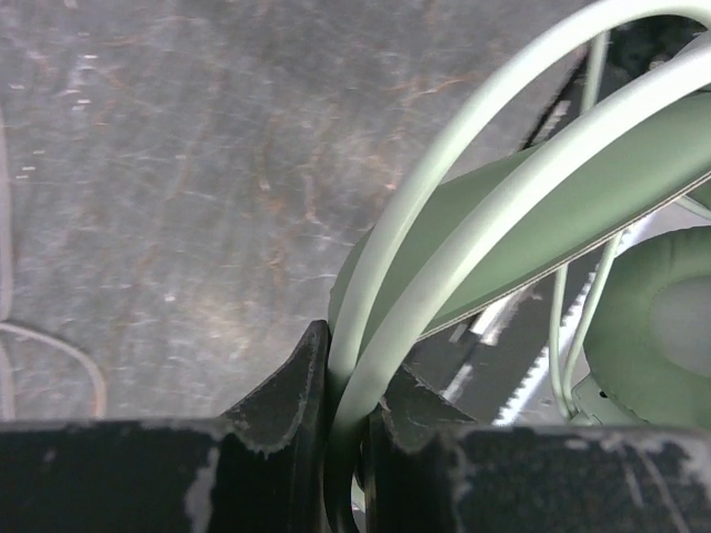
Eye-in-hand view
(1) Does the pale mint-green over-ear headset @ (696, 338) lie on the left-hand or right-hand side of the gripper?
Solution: Confirmed: right.
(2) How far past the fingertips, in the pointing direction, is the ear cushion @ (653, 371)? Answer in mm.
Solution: That'd be 10 mm.
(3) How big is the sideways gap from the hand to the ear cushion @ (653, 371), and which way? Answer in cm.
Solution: Roughly 12.6 cm to the right for the ear cushion @ (653, 371).
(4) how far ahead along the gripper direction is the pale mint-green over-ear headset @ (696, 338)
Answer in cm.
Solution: Around 1.9 cm forward.
